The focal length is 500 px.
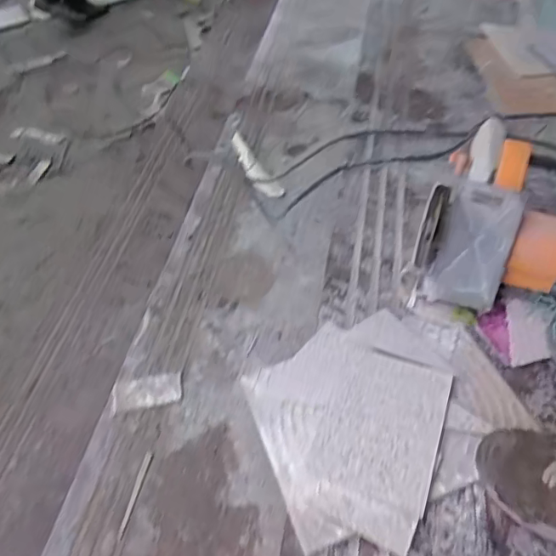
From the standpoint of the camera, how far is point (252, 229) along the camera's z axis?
1.111 metres

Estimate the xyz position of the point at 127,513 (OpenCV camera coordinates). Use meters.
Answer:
(-0.223, 0.350, 0.743)

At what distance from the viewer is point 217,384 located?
2.837 feet

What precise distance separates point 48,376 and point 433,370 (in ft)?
2.905

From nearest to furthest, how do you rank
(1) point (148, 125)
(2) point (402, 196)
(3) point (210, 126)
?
1. (2) point (402, 196)
2. (3) point (210, 126)
3. (1) point (148, 125)

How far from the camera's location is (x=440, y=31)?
3.675ft

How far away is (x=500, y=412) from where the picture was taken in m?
0.587

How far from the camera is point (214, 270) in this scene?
3.398 feet

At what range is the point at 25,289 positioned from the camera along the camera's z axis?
154.6 centimetres

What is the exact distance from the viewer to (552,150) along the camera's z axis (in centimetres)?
87.9

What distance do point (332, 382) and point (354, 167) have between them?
43.7cm

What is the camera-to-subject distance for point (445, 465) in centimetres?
55.4

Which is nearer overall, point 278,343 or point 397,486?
point 397,486

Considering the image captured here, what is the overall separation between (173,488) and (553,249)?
647 mm

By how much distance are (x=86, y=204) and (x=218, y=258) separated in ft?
2.349

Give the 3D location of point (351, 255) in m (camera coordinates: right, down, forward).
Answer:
(0.114, -0.035, 0.771)

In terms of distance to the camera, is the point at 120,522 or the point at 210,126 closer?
the point at 120,522

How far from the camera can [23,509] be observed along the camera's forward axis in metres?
0.942

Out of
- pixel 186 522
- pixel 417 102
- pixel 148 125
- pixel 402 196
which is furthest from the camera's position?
pixel 148 125

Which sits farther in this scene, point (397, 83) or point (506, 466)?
point (397, 83)

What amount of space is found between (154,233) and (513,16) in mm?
1056

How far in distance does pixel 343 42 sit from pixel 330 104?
34.2 centimetres

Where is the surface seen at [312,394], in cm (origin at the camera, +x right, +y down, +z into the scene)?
(4.2, 14.3, 60.9)
